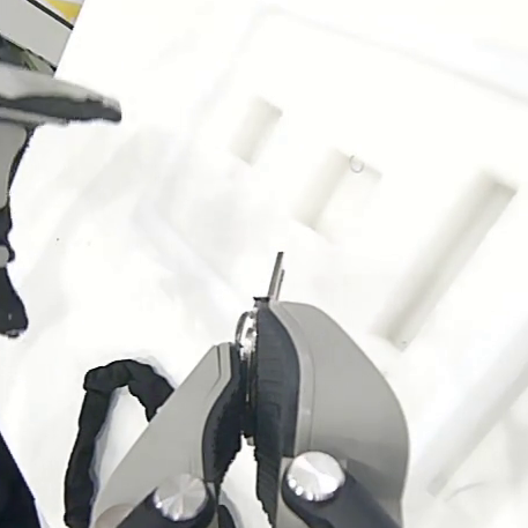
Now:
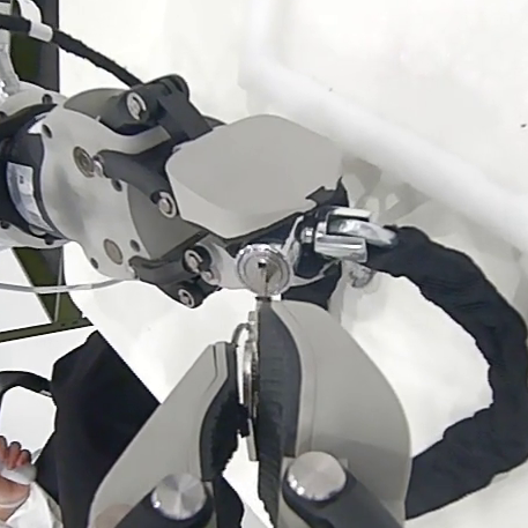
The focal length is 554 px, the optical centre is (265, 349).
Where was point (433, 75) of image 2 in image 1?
[234, 245]
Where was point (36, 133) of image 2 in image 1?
moved
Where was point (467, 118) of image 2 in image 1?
[244, 270]
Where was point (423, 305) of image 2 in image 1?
hidden
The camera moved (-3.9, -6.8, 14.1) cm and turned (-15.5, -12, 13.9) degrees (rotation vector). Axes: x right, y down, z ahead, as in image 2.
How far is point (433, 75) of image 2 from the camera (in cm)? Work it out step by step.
Match in image 1: (234, 245)
Lens distortion: too large to triangulate
Depth ≈ 20.4 cm
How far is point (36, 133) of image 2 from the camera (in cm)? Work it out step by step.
Match in image 1: it moved, so can't triangulate
Depth ≈ 23.1 cm
